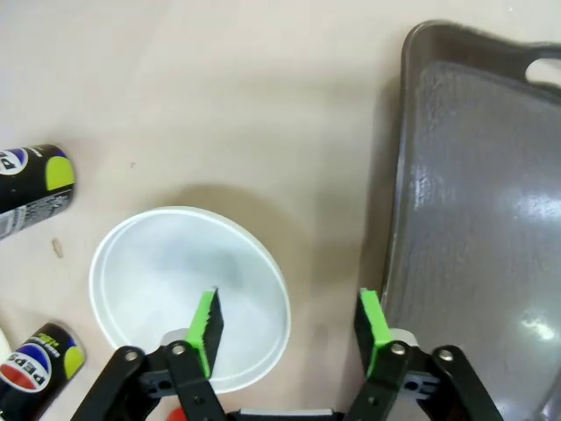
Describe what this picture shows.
A gripper with green-tipped fingers is held over a pale surface with a white bowl, a dark grey tray and two black cans with colourful labels.
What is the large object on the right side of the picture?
a dark grey tray
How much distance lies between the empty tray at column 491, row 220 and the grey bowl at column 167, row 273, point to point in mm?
217mm
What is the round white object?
It is a white bowl.
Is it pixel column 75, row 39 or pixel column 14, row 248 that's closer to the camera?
pixel column 75, row 39
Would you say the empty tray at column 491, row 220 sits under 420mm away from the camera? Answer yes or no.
yes
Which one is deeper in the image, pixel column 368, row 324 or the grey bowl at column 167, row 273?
the grey bowl at column 167, row 273
